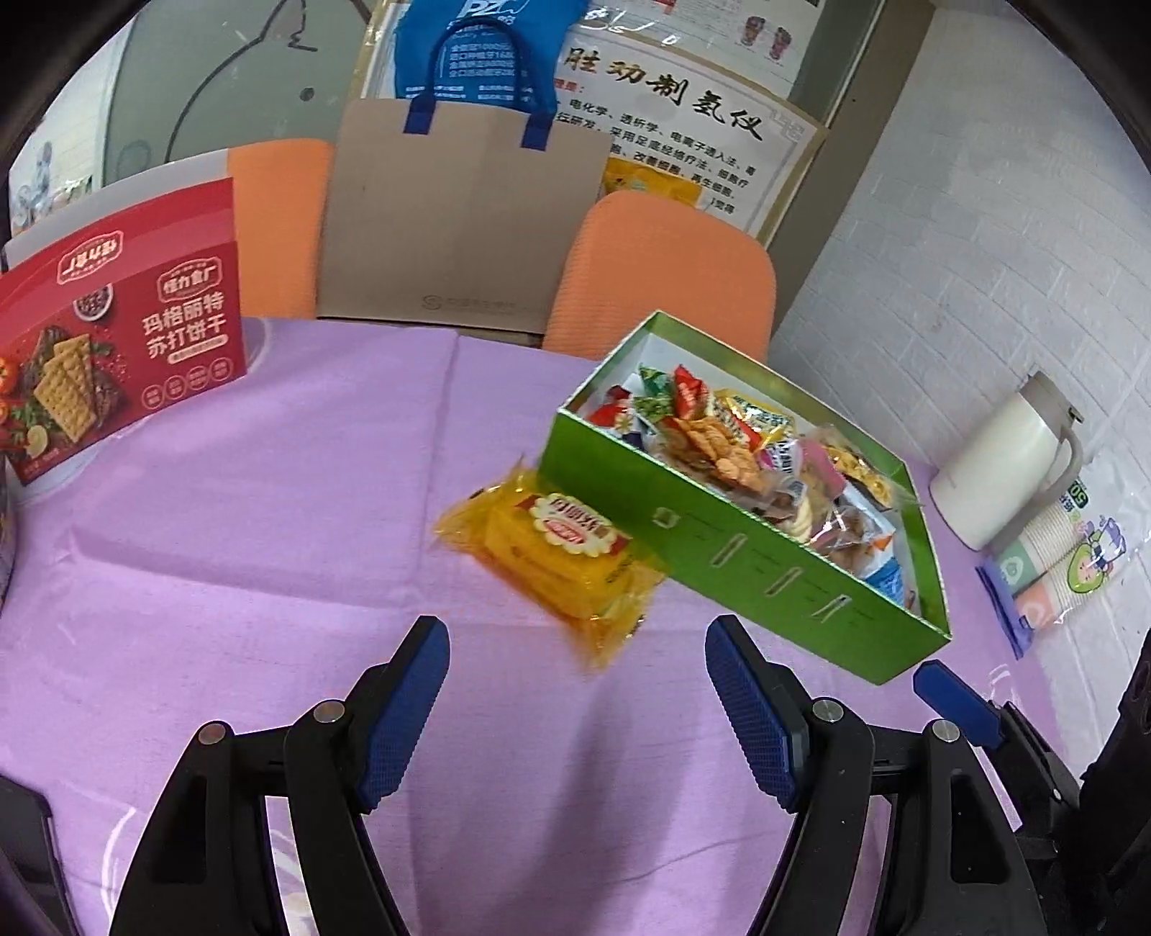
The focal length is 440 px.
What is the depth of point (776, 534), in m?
0.20
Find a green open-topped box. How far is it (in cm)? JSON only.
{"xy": [748, 568], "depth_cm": 22.4}
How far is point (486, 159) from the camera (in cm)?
49.1
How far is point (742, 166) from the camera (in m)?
0.69
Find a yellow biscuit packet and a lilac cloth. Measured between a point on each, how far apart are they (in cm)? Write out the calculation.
Yellow biscuit packet: pixel (557, 551), depth: about 19.1 cm
Lilac cloth: pixel (302, 519), depth: about 20.1 cm
Offset across the image: about 13.7 cm
Depth offset = 20.1 - 19.1 = 1.0 cm
Distance = sqrt(offset across the image^2 + depth offset^2) = sqrt(13.7^2 + 1.0^2) = 13.7 cm
